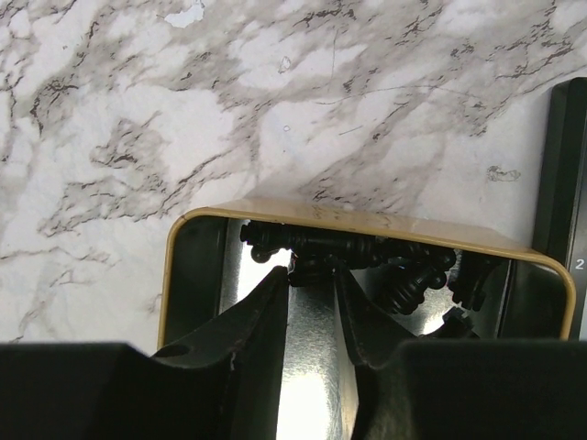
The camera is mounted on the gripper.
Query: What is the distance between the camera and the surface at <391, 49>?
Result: Maybe 14.7 centimetres.
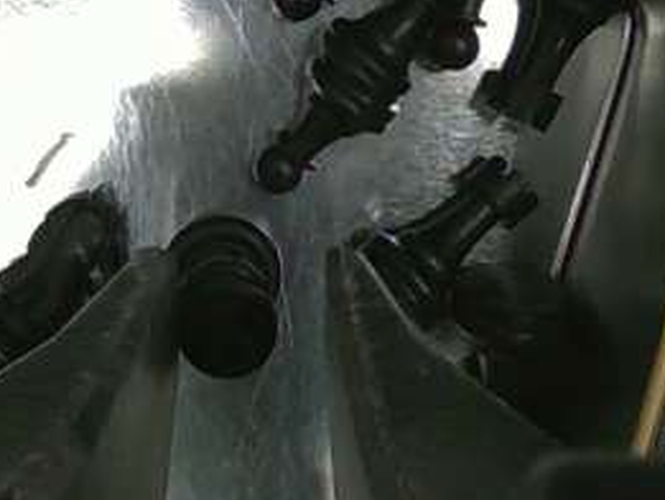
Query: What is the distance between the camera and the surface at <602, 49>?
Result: Maybe 17.8 centimetres.
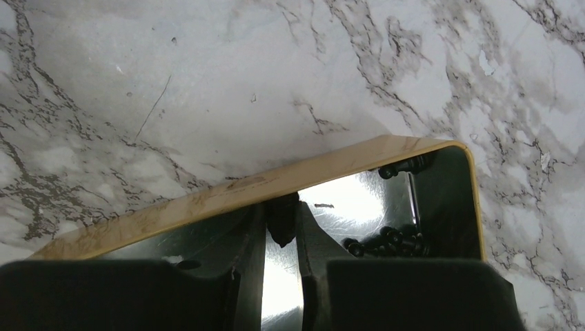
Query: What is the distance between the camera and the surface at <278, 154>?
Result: Maybe 15.6 centimetres.
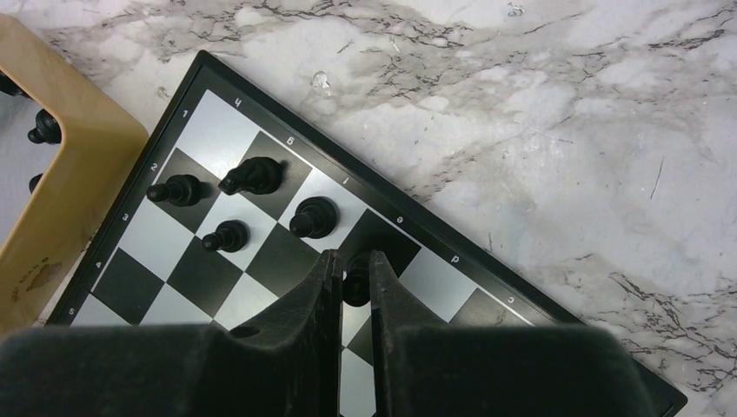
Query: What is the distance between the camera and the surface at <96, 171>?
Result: Maybe 17.9 centimetres.
